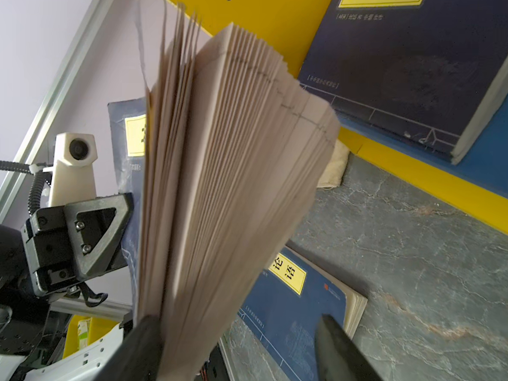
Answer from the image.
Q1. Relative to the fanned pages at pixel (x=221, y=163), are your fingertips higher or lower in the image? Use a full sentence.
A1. The fingertips are lower in the image.

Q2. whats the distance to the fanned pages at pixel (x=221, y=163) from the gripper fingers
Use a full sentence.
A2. From the fingertips, the distance to the fanned pages at pixel (x=221, y=163) comes to 2.0 in.

